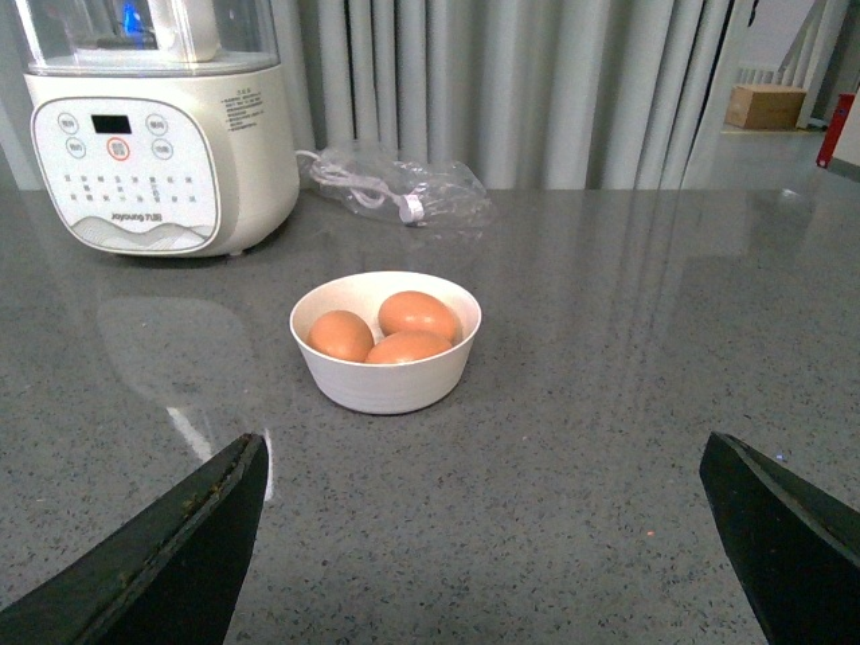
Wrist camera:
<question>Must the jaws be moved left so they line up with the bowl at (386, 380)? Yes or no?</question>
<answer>yes</answer>
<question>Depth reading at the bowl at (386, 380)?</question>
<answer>12 inches from the camera.</answer>
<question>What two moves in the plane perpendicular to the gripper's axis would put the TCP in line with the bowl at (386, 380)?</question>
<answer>The gripper should go 1 inch to the left and 4 inches down.</answer>
